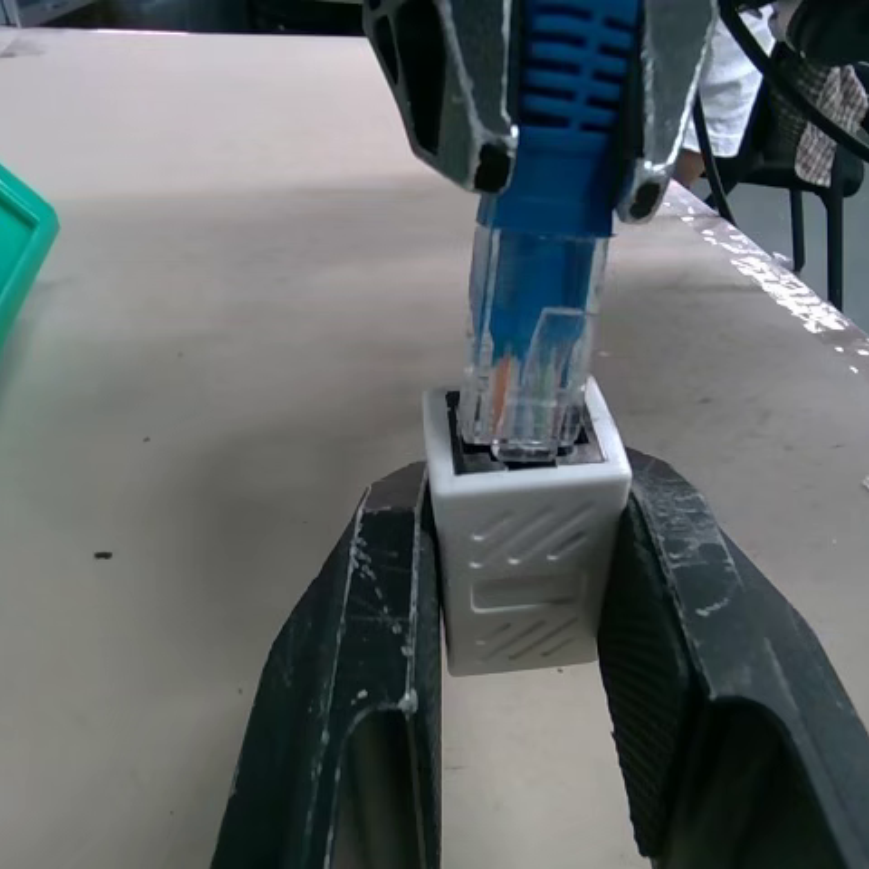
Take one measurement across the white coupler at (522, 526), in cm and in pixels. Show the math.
Physical span: about 2.0 cm
Edges: (436, 534), (619, 518)
Span in pixels = sqrt((619 - 436)^2 + (534 - 518)^2) = 184 px
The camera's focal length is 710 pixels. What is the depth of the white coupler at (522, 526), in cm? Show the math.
Distance from the camera = focal length * physical span / span in pixels = 710 * 2.0 / 184 = 7.7 cm
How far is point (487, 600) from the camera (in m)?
0.08
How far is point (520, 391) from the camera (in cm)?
7.6
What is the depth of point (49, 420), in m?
0.19
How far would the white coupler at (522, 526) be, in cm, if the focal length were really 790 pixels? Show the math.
Distance from the camera = focal length * physical span / span in pixels = 790 * 2.0 / 184 = 8.6 cm
